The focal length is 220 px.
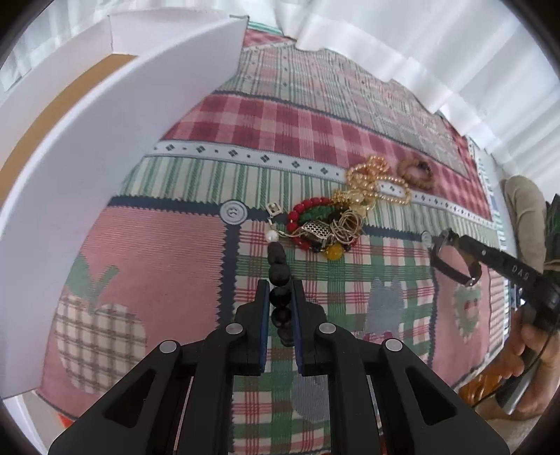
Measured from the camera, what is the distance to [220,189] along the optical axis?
18.5 centimetres

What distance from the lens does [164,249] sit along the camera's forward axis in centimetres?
15.7

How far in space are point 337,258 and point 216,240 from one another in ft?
0.347

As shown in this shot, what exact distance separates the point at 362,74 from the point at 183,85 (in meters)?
0.371

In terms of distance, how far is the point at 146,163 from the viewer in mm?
173

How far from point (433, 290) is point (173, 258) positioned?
0.290m

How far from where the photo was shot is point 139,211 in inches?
6.27

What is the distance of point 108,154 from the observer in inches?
4.89

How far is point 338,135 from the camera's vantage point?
24.9cm

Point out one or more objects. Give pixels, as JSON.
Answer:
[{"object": "black bead bracelet", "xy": [279, 266]}]

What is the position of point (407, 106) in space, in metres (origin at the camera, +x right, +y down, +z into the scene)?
(0.279, -0.271, 0.347)

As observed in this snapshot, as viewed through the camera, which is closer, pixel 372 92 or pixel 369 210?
pixel 369 210

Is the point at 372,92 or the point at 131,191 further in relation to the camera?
the point at 372,92

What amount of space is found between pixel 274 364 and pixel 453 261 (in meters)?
0.283

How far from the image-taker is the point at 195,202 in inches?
6.93

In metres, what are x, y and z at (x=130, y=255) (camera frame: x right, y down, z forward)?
(-0.122, 0.020, 0.147)

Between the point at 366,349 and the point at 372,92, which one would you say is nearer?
the point at 366,349

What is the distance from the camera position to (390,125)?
297 millimetres
